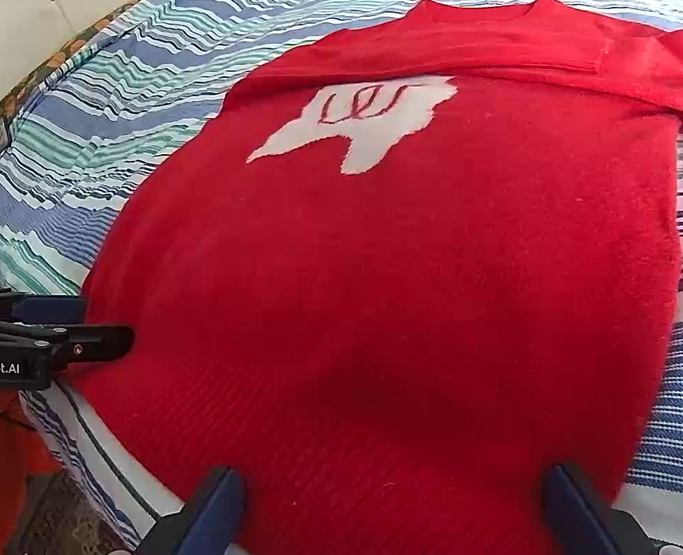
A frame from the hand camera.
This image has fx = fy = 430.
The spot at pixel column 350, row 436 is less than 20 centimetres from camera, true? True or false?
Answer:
True
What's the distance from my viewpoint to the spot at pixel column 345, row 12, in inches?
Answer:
About 23.5 inches from the camera.
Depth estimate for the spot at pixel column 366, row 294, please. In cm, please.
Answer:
Close to 15.5 centimetres.
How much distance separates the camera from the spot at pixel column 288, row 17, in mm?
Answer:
I'd estimate 705 millimetres.
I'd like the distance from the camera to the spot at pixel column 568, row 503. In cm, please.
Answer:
Maybe 7.7 centimetres.
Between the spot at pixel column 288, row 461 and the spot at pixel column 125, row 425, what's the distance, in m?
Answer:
The distance is about 0.084 metres.
